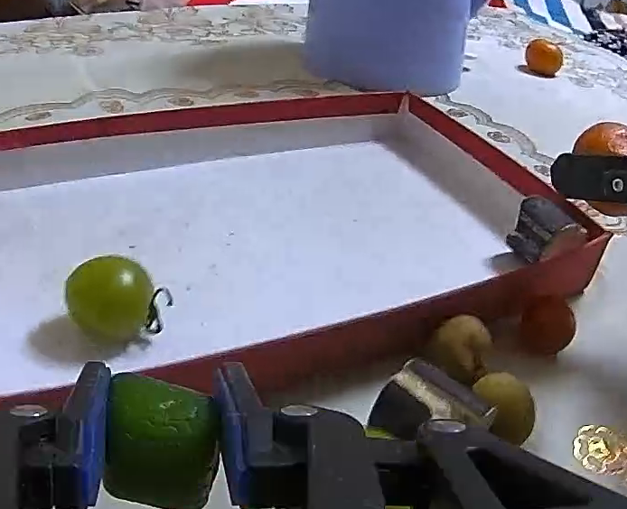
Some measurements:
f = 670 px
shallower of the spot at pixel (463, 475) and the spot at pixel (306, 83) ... the spot at pixel (463, 475)
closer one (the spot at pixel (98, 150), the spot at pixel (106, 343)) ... the spot at pixel (106, 343)
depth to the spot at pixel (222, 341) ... 0.275 m
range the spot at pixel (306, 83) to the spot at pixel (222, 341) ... 0.333 m
